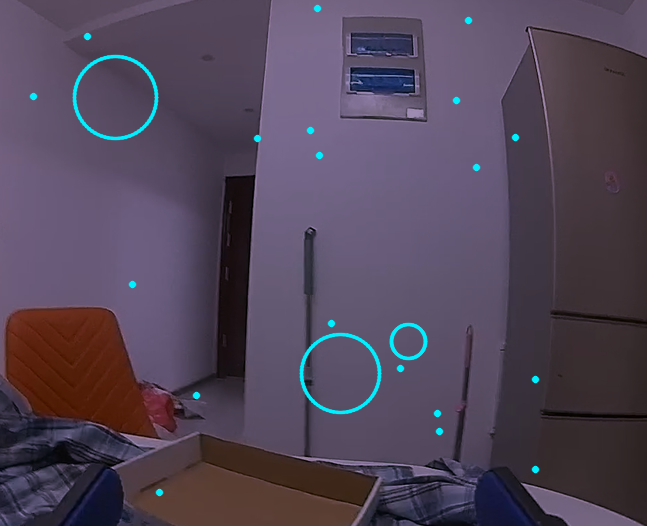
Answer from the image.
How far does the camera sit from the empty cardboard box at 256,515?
It's roughly 0.36 meters from the lens.
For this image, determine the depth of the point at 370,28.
Maybe 1.59 meters.
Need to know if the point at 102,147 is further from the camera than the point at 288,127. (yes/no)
Yes.
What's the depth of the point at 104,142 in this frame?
I'd say 2.45 meters.
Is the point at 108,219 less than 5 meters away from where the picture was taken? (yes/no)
Yes.
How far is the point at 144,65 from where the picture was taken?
About 2.46 meters.
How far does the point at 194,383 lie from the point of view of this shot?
The camera is 3.84 meters from the point at 194,383.
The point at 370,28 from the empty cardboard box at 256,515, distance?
It comes to 1.79 meters.
